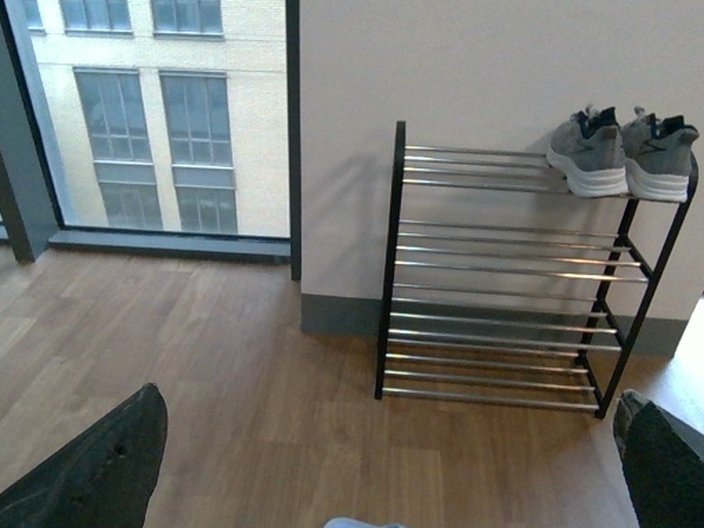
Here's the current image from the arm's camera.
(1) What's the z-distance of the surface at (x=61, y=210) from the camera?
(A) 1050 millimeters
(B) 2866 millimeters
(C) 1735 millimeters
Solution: (C) 1735 millimeters
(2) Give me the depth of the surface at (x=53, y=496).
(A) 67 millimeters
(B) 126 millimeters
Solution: (A) 67 millimeters
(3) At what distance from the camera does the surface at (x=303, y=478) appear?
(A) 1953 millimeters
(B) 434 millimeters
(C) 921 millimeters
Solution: (C) 921 millimeters
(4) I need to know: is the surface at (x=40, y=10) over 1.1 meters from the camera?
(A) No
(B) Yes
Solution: (B) Yes
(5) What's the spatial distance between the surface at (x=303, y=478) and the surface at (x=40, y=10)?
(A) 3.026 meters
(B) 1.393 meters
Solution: (B) 1.393 meters
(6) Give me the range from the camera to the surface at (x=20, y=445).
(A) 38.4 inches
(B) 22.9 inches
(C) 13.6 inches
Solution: (A) 38.4 inches
